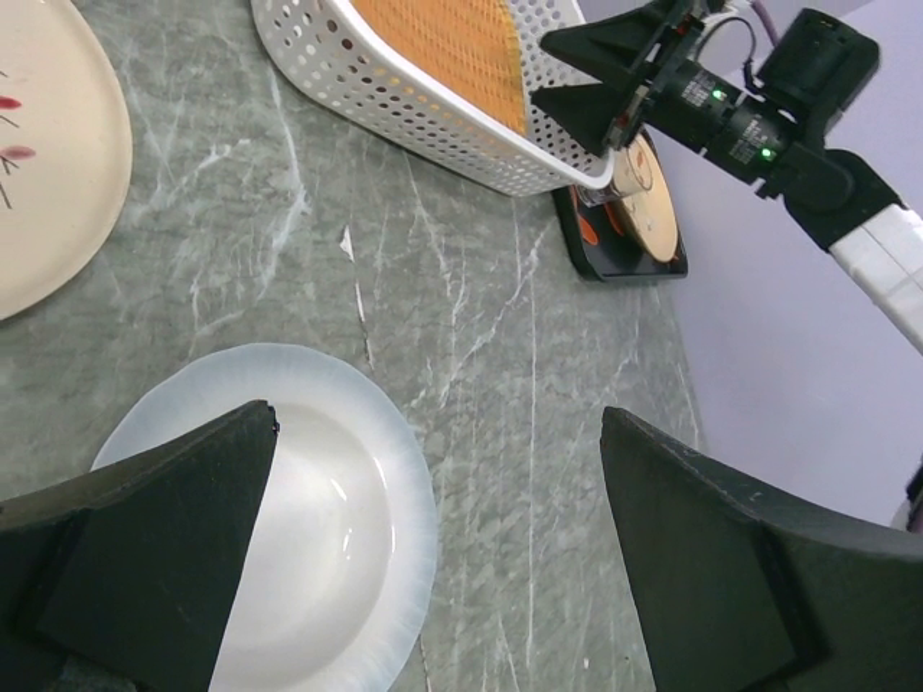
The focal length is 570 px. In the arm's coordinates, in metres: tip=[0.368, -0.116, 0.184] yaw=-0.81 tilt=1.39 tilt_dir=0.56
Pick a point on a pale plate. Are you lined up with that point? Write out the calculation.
Pale plate: at (65, 130)
Going straight down, the gripper lands at: (172, 490)
Error right in the picture: about -0.086 m
Error up in the picture: about 0.144 m
Picture right, in the arm's axes = (cos(yaw), sin(yaw)) = (cos(-0.81), sin(-0.81)) = (0.689, -0.724)
Picture up, in the arm's axes = (-sin(yaw), cos(yaw)) = (0.724, 0.689)
Move = error right * picture right + error up * picture up = -0.086 * (0.689, -0.724) + 0.144 * (0.724, 0.689) = (0.045, 0.161) m
New position = tip + move = (0.368, -0.116) + (0.045, 0.161) = (0.413, 0.045) m
Distance to move = sqrt(0.045^2 + 0.161^2) = 0.167 m
Lined up (within 0.02 m)? 0.167 >= 0.02, so no
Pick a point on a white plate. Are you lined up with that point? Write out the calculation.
White plate: at (328, 611)
Going straight down, the gripper lands at: (172, 490)
Error right in the picture: about 0.083 m
Error up in the picture: about -0.050 m
Picture right, in the arm's axes = (cos(yaw), sin(yaw)) = (cos(-0.81), sin(-0.81)) = (0.689, -0.724)
Picture up, in the arm's axes = (-sin(yaw), cos(yaw)) = (0.724, 0.689)
Move = error right * picture right + error up * picture up = 0.083 * (0.689, -0.724) + (-0.050) * (0.724, 0.689) = (0.021, -0.095) m
New position = tip + move = (0.368, -0.116) + (0.021, -0.095) = (0.389, -0.211) m
Distance to move = sqrt(0.021^2 + (-0.095)^2) = 0.097 m
Lined up (within 0.02 m)? 0.097 >= 0.02, so no
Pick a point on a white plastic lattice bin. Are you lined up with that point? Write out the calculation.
White plastic lattice bin: at (319, 42)
Going straight down, the gripper lands at: (172, 490)
Error right in the picture: about 0.003 m
Error up in the picture: about 0.246 m
Picture right, in the arm's axes = (cos(yaw), sin(yaw)) = (cos(-0.81), sin(-0.81)) = (0.689, -0.724)
Picture up, in the arm's axes = (-sin(yaw), cos(yaw)) = (0.724, 0.689)
Move = error right * picture right + error up * picture up = 0.003 * (0.689, -0.724) + 0.246 * (0.724, 0.689) = (0.180, 0.167) m
New position = tip + move = (0.368, -0.116) + (0.180, 0.167) = (0.548, 0.051) m
Distance to move = sqrt(0.180^2 + 0.167^2) = 0.246 m
Lined up (within 0.02 m)? 0.246 >= 0.02, so no
